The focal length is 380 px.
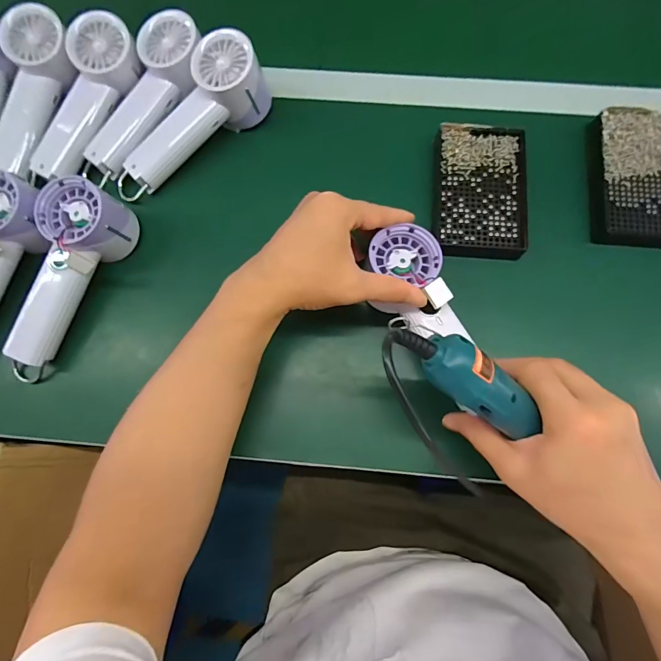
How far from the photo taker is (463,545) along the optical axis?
0.436m

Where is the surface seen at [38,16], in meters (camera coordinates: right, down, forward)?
(-0.294, -0.317, 0.389)

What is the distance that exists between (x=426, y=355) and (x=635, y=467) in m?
0.144

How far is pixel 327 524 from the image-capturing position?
471 mm

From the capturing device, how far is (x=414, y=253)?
0.339 metres

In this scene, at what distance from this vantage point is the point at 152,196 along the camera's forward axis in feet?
1.351

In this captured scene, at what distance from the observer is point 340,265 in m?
0.286

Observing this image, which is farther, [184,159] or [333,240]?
[184,159]

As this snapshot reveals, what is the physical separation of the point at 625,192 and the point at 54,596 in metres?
0.589

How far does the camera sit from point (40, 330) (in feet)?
1.171

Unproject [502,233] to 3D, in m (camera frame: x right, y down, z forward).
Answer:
(0.172, -0.097, 0.381)

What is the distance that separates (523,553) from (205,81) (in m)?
0.597

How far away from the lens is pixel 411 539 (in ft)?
1.456

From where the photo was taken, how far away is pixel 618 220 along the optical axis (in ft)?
1.249

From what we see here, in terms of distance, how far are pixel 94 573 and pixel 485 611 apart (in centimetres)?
31.5

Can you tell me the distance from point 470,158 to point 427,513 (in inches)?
15.74

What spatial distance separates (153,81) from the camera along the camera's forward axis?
402 millimetres

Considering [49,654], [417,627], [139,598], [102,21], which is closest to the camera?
[49,654]

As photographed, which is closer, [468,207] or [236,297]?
[236,297]

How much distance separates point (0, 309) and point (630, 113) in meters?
0.667

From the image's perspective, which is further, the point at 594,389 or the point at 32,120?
the point at 32,120

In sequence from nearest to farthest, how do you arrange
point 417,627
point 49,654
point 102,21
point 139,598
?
point 49,654, point 139,598, point 417,627, point 102,21

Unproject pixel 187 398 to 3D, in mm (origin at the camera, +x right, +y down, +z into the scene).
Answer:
(-101, 48, 268)
